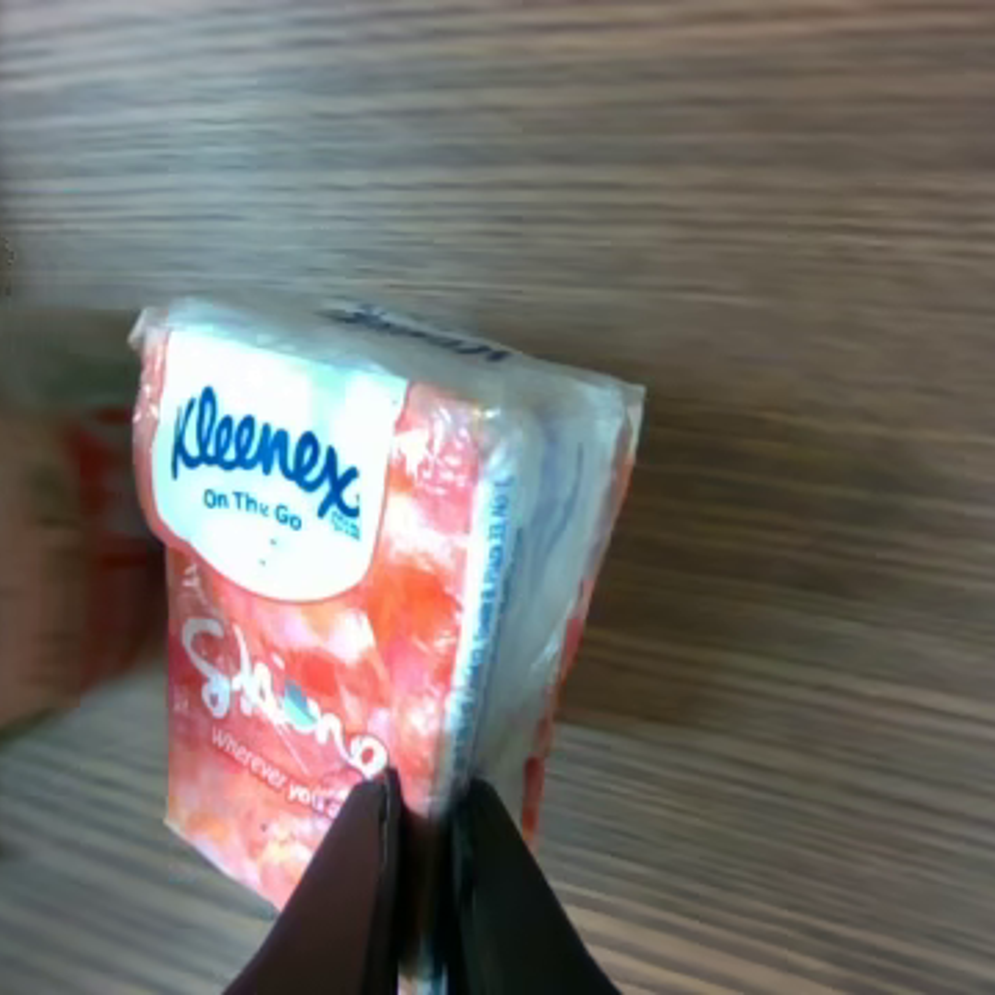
Cam-frame end effector up/down to face the packet near (x=382, y=460) = up
the packet near (x=382, y=460) approach-axis distance ahead of gripper (metres) = 0.008
